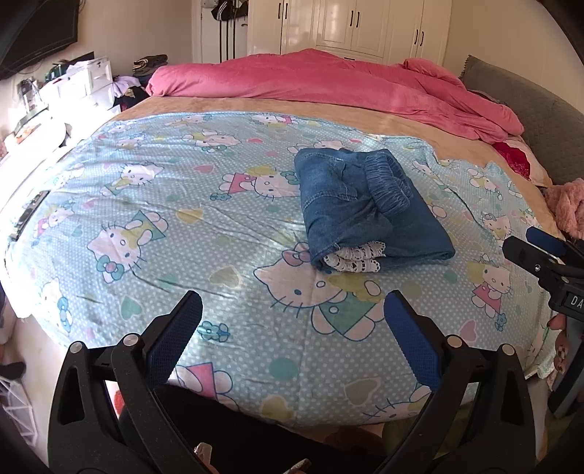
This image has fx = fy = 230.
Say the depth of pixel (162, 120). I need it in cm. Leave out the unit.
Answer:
49.5
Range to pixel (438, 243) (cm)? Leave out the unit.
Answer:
22.6
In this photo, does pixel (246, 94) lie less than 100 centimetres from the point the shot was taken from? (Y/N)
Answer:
Y
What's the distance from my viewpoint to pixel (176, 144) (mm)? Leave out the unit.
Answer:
392
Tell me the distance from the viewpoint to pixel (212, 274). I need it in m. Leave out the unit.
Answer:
0.212
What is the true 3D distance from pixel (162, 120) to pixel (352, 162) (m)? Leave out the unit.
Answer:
0.533
